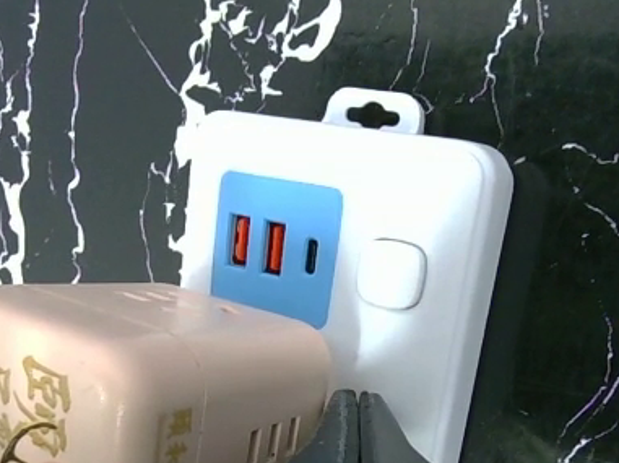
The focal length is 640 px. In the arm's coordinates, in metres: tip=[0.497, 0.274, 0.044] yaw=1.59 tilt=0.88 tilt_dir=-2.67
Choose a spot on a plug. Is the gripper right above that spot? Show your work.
Plug: pixel (119, 400)
Where the gripper would land: (359, 408)
Offset right in the image ≈ -0.004 m
Offset up in the image ≈ 0.014 m
Image right, in the arm's axes = (cos(yaw), sin(yaw)) = (cos(1.59), sin(1.59)) = (-0.019, 1.000)
Image up, in the arm's axes = (-sin(yaw), cos(yaw)) = (-1.000, -0.019)
Move = offset right * image right + offset up * image up = -0.004 * (-0.019, 1.000) + 0.014 * (-1.000, -0.019) = (-0.014, -0.004) m
Goal = tip + move = (0.497, 0.274) + (-0.014, -0.004) = (0.483, 0.270) m
Length of the move = sqrt((-0.014)^2 + (-0.004)^2) = 0.015 m
Lined up (within 0.02 m)? 0.015 < 0.02, so yes
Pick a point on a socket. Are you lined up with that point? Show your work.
Socket: pixel (410, 276)
Where the gripper would land: (359, 408)
Offset right in the image ≈ 0.013 m
Offset up in the image ≈ 0.030 m
Image right, in the arm's axes = (cos(yaw), sin(yaw)) = (cos(1.59), sin(1.59)) = (-0.019, 1.000)
Image up, in the arm's axes = (-sin(yaw), cos(yaw)) = (-1.000, -0.019)
Move = offset right * image right + offset up * image up = 0.013 * (-0.019, 1.000) + 0.030 * (-1.000, -0.019) = (-0.030, 0.012) m
Goal = tip + move = (0.497, 0.274) + (-0.030, 0.012) = (0.467, 0.286) m
Length of the move = sqrt((-0.030)^2 + 0.012^2) = 0.032 m
Lined up (within 0.02 m)? 0.032 >= 0.02, so no
